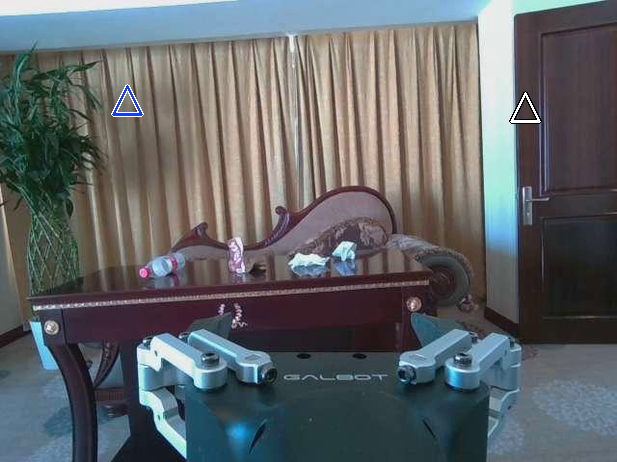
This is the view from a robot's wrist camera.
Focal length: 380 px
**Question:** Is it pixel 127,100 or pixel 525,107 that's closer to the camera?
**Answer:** pixel 525,107

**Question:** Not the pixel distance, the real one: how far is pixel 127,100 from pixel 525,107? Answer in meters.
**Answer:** 2.97

